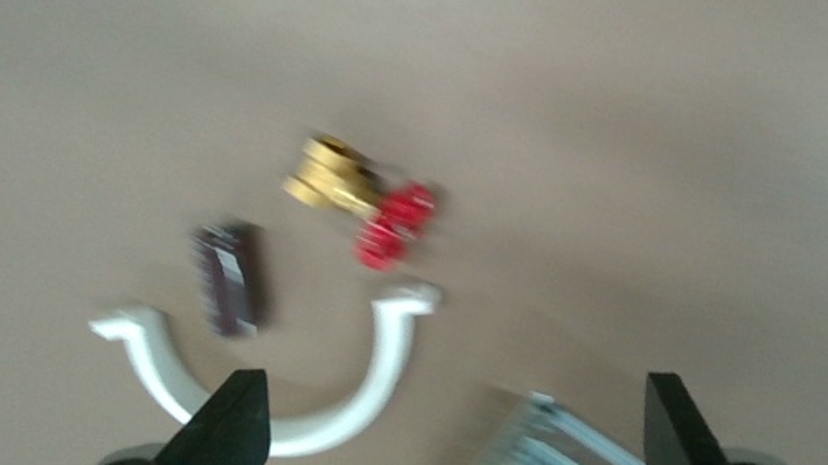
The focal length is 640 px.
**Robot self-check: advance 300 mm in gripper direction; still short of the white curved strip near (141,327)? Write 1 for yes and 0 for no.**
0

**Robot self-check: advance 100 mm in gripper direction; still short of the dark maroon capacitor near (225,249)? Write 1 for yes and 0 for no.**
1

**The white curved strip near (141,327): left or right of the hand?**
Left

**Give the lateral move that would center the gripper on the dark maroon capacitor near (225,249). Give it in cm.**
14.3 cm to the left

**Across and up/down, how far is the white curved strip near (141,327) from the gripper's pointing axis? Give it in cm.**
20.0 cm to the left / 5.1 cm down

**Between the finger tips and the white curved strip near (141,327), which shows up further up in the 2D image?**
The white curved strip near (141,327)

